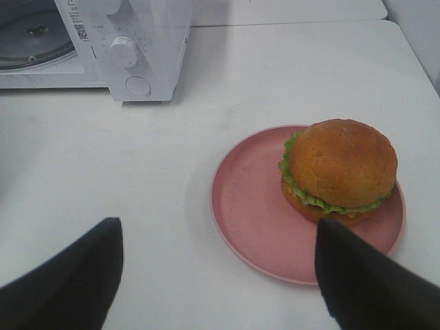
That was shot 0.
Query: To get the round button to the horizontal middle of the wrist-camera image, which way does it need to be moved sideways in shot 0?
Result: right
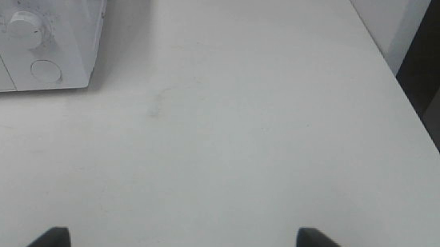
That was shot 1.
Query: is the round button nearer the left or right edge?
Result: left
